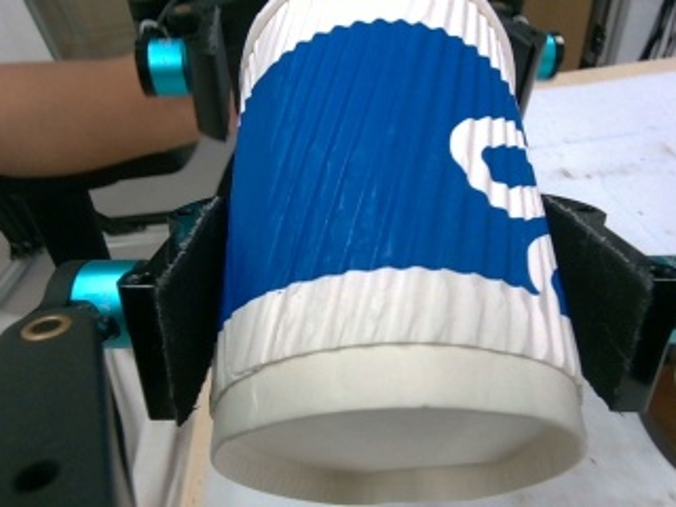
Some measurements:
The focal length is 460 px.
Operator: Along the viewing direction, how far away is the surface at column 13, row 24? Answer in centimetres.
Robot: 177.6 cm.
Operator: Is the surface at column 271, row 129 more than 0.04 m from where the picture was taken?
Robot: Yes.
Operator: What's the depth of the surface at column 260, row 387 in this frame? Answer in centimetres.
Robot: 6.6 cm.
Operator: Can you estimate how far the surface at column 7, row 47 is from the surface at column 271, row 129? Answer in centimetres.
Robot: 230.8 cm.
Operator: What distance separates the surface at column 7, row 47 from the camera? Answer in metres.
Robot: 1.820 m.
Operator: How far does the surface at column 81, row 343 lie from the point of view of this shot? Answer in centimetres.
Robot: 6.3 cm.
